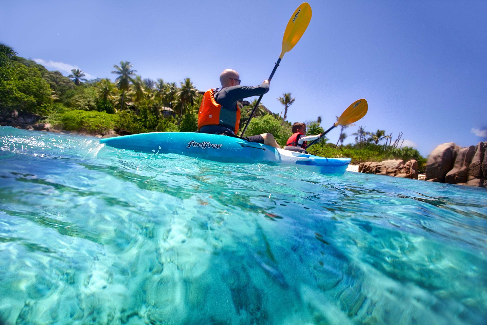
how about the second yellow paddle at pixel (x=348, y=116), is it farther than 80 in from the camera yes
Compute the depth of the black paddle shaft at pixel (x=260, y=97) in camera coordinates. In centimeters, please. 315.1 cm
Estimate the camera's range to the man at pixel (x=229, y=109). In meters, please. 2.841 m
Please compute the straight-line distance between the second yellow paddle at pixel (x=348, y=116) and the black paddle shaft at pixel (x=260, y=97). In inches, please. 58.5 in
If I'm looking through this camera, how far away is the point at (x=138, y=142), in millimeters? 2686 mm
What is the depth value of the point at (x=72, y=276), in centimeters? 104.2 cm
